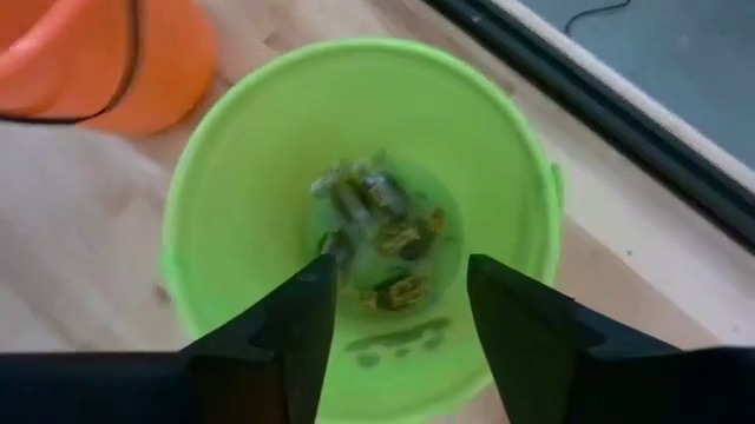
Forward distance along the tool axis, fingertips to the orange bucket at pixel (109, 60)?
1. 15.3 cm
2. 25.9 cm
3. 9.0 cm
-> 3
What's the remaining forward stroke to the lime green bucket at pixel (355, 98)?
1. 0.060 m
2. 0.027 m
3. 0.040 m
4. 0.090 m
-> 4
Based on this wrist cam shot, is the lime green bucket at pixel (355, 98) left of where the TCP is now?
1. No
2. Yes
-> 2
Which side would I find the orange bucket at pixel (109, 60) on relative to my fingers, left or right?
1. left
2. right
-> 1
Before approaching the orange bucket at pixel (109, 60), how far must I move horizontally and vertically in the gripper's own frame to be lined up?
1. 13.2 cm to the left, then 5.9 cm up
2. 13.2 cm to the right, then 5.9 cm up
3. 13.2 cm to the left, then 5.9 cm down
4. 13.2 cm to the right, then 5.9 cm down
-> 1
